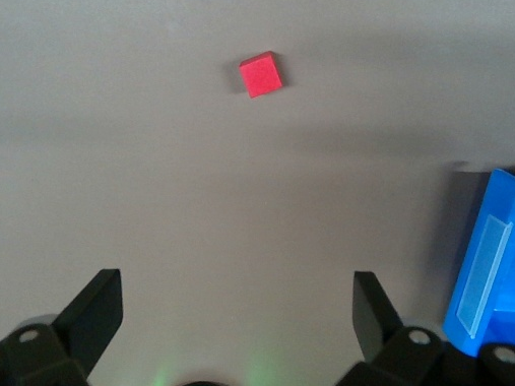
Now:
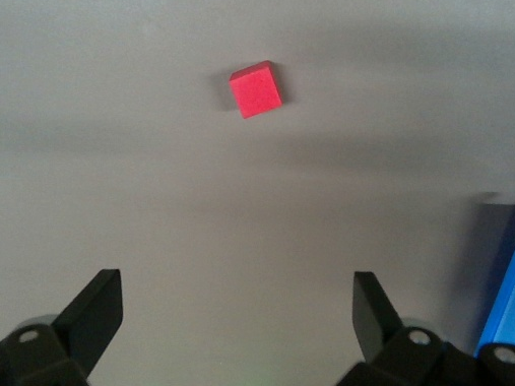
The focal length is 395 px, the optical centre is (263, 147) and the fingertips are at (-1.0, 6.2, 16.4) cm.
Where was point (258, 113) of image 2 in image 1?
[262, 94]
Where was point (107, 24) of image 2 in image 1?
[138, 23]
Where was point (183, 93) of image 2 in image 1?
[200, 79]
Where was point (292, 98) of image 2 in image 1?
[291, 81]
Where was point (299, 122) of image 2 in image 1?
[297, 102]
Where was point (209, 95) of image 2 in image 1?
[221, 81]
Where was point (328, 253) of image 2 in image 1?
[322, 225]
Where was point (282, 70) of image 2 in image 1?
[283, 59]
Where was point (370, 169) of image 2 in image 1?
[358, 146]
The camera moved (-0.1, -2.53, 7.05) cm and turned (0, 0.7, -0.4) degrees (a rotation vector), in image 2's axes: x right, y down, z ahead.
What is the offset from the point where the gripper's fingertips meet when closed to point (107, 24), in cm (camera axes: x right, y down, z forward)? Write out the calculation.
In image 1: (138, 23)
Lens distortion: small
With the camera's turn undone = (138, 23) rotated by (0, -0.7, 0.4) degrees = (134, 22)
Parallax in x = 134 - 107 = 27 px
Pixels from centre = 134 - 263 = -129 px
Depth = (focal length · move right - pixels from centre · move ahead) / parallax = (395 · (-0.1) - (-129) · 7.05) / 27 = (-39.5 - (-909.45)) / 27 = 869.95 / 27 = 32.2 cm
Right of the camera = (x - centre x) · depth / focal length = (107 - 263) · 32.2 / 395 = -12.7 cm
Down from the camera = (y - centre y) · depth / focal length = (24 - 147) · 32.2 / 395 = -10.0 cm
From the fingertips = (right, down, depth) - fingertips = (-12.7, -10.0, 32.2) - (-1.0, 6.2, 16.4) = (-11.7, -16.2, 15.8) cm
Is that point where the fingertips would close? no
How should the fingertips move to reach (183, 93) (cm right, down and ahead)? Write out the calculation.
In image 1: (200, 79)
Lens distortion: small
With the camera's turn undone = (200, 79) rotated by (0, -0.7, 0.4) degrees = (196, 78)
Parallax in y = 78 - 93 = -15 px
Pixels from centre = 78 - 147 = -69 px
Depth = (focal length · move down - pixels from centre · move ahead) / parallax = (395 · (-2.53) - (-69) · 7.05) / (-15) = (-999.35 - (-486.45)) / (-15) = -512.9 / (-15) = 34.2 cm
Right of the camera = (x - centre x) · depth / focal length = (183 - 263) · 34.2 / 395 = -6.9 cm
Down from the camera = (y - centre y) · depth / focal length = (93 - 147) · 34.2 / 395 = -4.7 cm
From the fingertips = (right, down, depth) - fingertips = (-6.9, -4.7, 34.2) - (-1.0, 6.2, 16.4) = (-5.9, -10.9, 17.8) cm
Is that point where the fingertips would close? no
